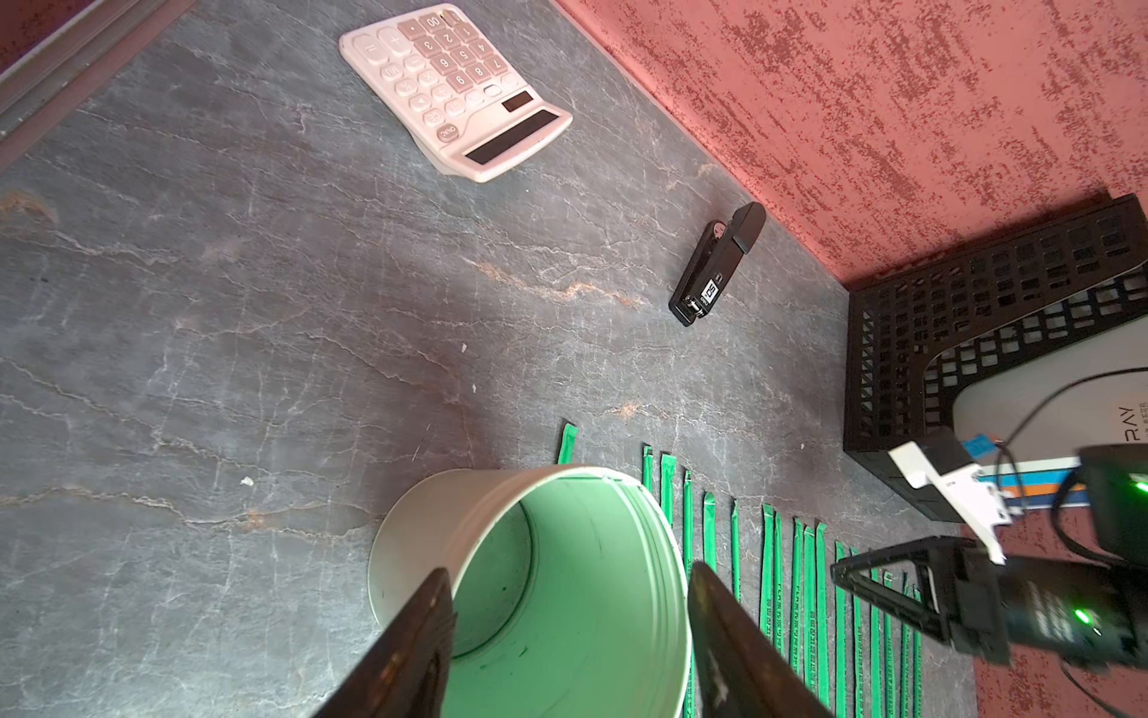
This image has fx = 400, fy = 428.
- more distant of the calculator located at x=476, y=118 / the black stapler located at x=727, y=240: black stapler
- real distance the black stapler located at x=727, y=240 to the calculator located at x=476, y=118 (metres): 0.270
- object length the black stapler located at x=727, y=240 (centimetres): 15.0
